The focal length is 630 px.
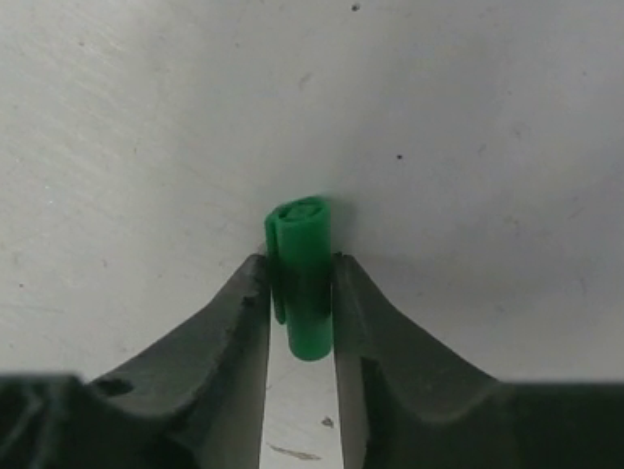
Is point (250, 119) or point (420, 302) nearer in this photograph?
point (250, 119)

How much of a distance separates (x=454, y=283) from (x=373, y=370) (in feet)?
0.251

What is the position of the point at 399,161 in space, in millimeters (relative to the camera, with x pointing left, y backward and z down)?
(-19, -136, -16)

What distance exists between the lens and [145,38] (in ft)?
0.400

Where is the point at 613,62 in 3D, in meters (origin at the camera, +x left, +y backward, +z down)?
(-0.060, -0.124, -0.034)

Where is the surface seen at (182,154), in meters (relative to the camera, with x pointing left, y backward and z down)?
(0.028, -0.136, -0.017)

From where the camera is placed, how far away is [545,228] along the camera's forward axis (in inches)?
5.72

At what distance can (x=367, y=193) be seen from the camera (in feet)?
0.462

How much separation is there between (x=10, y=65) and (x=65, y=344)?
76 millimetres

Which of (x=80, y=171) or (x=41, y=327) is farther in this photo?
(x=41, y=327)

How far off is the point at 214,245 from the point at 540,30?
0.278ft

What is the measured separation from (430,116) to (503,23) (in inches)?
0.91

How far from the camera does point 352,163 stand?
0.449ft

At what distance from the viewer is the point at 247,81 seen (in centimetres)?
12.7

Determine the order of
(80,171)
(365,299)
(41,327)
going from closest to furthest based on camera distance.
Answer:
(365,299) < (80,171) < (41,327)

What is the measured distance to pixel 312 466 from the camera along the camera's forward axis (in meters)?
0.193

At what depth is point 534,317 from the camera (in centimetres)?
16.0

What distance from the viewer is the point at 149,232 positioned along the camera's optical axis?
0.483ft

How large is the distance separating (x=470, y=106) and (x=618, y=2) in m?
0.033

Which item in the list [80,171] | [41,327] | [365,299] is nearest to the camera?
[365,299]

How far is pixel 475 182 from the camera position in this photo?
5.47 inches

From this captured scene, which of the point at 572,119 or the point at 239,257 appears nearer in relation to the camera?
the point at 572,119

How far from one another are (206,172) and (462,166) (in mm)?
56
